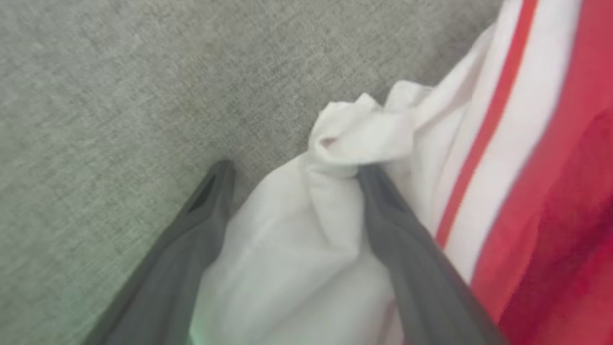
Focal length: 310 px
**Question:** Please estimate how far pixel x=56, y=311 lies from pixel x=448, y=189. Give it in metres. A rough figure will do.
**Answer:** 0.12

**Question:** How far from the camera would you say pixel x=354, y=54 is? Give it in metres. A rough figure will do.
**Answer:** 0.09

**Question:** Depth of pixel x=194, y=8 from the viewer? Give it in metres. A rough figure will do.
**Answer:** 0.09

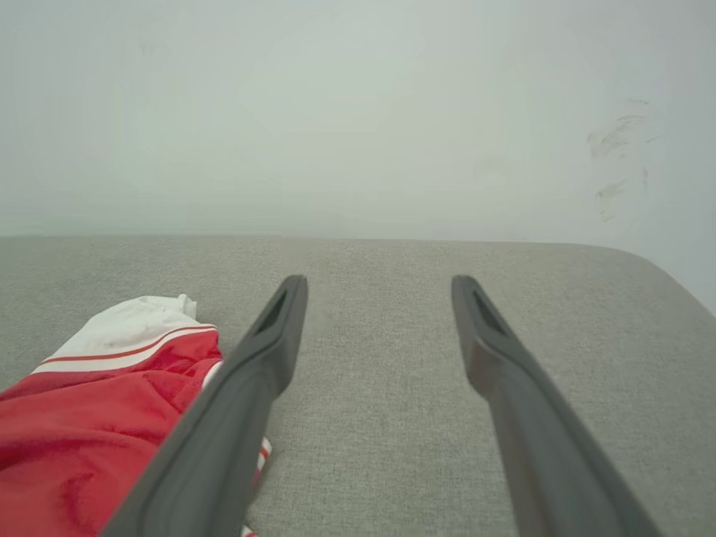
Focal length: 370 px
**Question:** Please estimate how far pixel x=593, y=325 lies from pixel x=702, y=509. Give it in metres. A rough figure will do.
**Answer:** 0.17

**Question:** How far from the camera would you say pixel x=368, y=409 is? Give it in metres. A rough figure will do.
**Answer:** 0.27

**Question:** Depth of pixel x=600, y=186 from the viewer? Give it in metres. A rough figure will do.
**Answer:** 0.58

